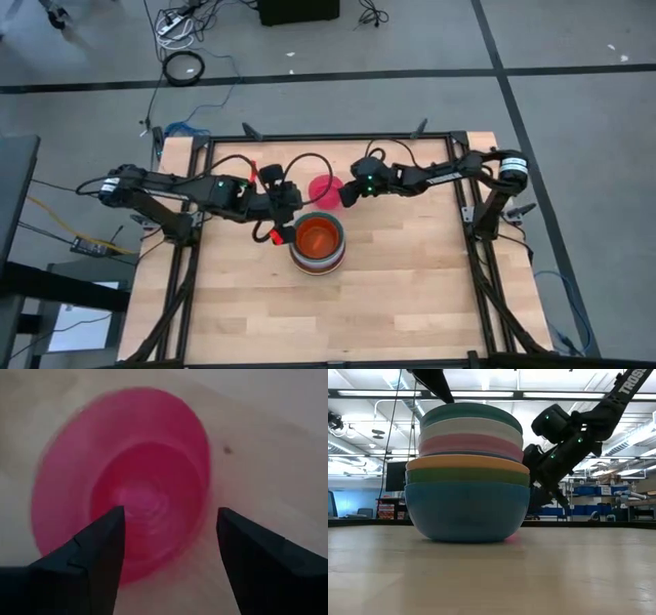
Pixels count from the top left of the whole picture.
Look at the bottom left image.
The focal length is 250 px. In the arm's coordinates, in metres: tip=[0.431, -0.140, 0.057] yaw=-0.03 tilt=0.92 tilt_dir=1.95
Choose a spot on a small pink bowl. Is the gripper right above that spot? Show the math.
Small pink bowl: at (126, 482)
Spot straight below the gripper: (203, 542)
Gap right in the picture ≈ -0.051 m
Gap up in the picture ≈ 0.046 m
Picture right, in the arm's axes = (cos(yaw), sin(yaw)) = (cos(-0.03), sin(-0.03)) = (1.000, -0.030)
Picture up, in the arm's axes = (-sin(yaw), cos(yaw)) = (0.030, 1.000)
Move = gap right × picture right + gap up × picture up = -0.051 × (1.000, -0.030) + 0.046 × (0.030, 1.000) = (-0.050, 0.048) m
New position = tip + move = (0.431, -0.140) + (-0.050, 0.048) = (0.381, -0.092) m
Length of the move = √((-0.050)² + 0.048²) = 0.069 m
Lined up (within 0.02 m)? 0.069 ≥ 0.02, so no
